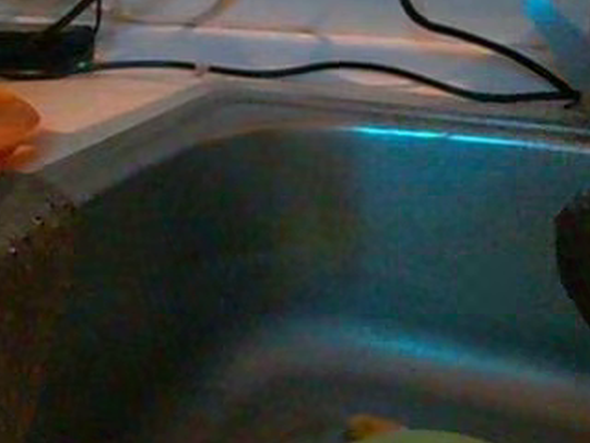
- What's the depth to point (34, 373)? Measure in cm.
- 8.6 centimetres
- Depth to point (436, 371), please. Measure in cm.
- 48.1 centimetres
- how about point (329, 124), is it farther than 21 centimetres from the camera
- Yes
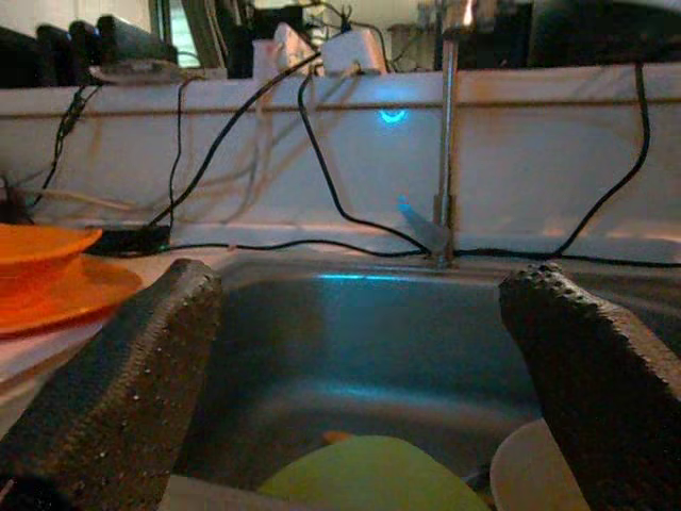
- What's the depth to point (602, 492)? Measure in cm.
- 7.0 centimetres
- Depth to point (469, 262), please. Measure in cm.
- 53.6 centimetres
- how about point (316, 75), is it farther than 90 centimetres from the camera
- No
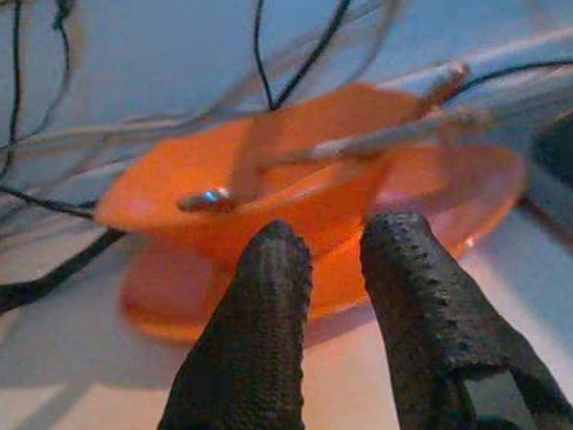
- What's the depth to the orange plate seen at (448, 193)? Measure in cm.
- 28.7 centimetres
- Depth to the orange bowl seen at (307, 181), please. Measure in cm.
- 21.2 centimetres
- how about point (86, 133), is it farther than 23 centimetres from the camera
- Yes
